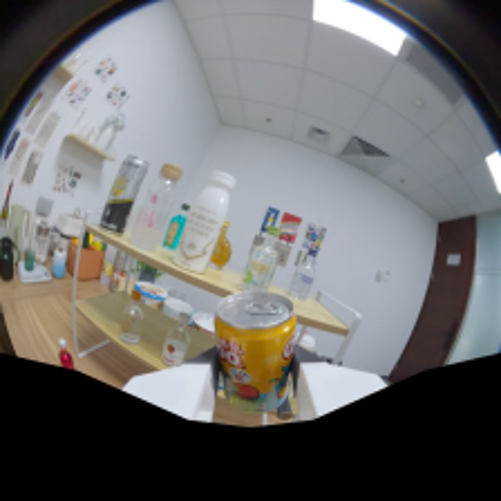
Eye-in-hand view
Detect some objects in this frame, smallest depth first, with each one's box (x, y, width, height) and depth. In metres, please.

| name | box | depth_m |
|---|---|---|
| clear bottle | [242, 226, 38, 65] | 0.254 |
| white plastic bottle | [174, 170, 61, 103] | 0.259 |
| clear bottle | [161, 313, 29, 54] | 0.260 |
| clear bottle | [121, 291, 22, 53] | 0.265 |
| clear bottle | [130, 163, 53, 87] | 0.273 |
| black tall can | [101, 154, 49, 79] | 0.274 |
| clear bottle | [289, 253, 26, 47] | 0.350 |
| clear bottle | [210, 221, 23, 47] | 0.372 |
| teal bottle | [163, 204, 27, 46] | 0.377 |
| clear bottle | [110, 250, 17, 43] | 0.688 |

